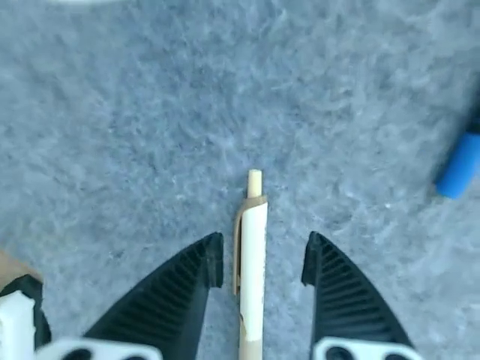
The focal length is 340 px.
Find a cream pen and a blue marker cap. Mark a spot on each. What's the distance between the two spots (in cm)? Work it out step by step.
Cream pen: pixel (253, 247), depth: about 13.7 cm
Blue marker cap: pixel (459, 166), depth: about 12.7 cm
Difference across the image: about 8.4 cm
Depth difference = 13.7 - 12.7 = 1.0 cm
Total distance = sqrt(difference across the image^2 + depth difference^2) = sqrt(8.4^2 + 1.0^2) = 8.5 cm
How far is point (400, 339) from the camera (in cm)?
8.0
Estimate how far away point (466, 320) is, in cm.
14.9
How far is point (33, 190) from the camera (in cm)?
15.1
